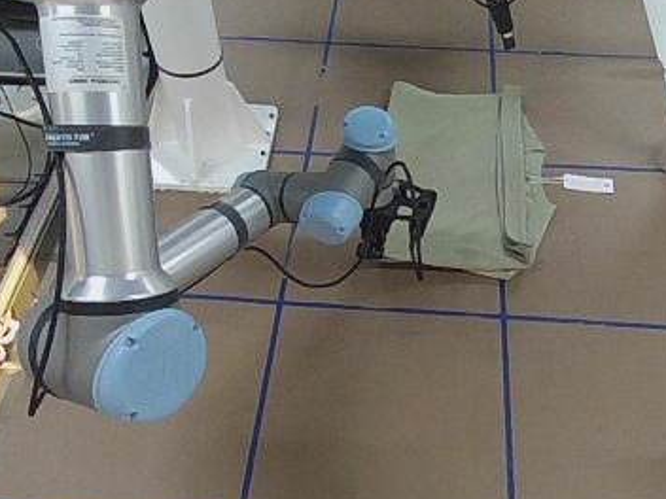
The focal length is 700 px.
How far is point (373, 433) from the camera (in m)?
1.10
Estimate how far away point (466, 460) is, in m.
1.08
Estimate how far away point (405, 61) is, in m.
1.66
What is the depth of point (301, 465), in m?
1.07
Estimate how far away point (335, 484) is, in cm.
105.7
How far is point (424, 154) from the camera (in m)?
1.46
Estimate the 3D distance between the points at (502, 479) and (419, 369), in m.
0.23
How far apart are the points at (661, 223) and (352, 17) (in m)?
0.94
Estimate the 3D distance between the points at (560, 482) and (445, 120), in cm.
83.6
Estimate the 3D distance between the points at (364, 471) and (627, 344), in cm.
50.7
